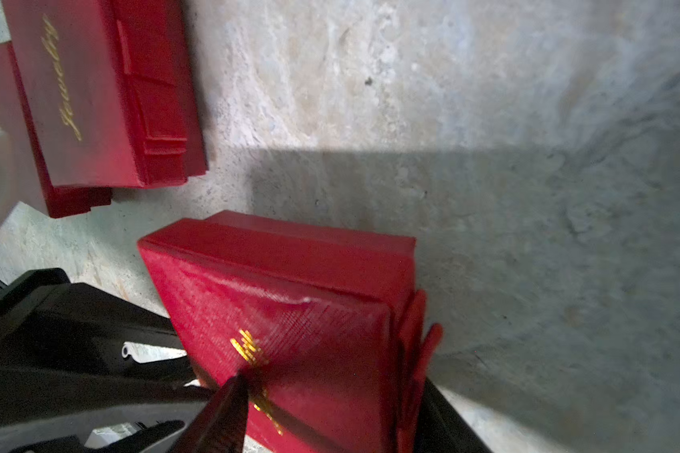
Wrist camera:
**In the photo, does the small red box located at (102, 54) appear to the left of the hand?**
Yes.

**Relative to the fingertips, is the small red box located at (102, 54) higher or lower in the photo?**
Higher.

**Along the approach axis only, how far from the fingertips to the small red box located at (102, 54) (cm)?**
5.3

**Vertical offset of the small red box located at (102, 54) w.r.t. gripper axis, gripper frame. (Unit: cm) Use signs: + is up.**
10.0

